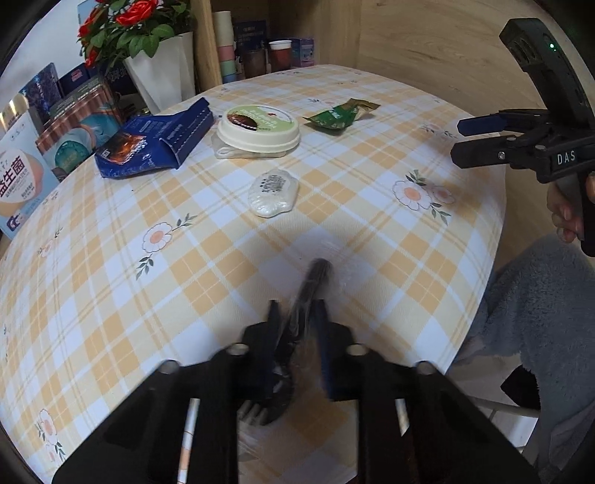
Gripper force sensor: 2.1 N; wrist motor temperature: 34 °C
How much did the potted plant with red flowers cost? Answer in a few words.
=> Can't tell from the photo.
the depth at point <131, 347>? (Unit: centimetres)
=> 11.5 cm
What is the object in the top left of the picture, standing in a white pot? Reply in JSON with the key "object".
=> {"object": "plant with red flowers"}
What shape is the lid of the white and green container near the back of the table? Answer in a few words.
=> Round.
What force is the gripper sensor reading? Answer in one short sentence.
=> The gripper force sensor reads 2.1 N.
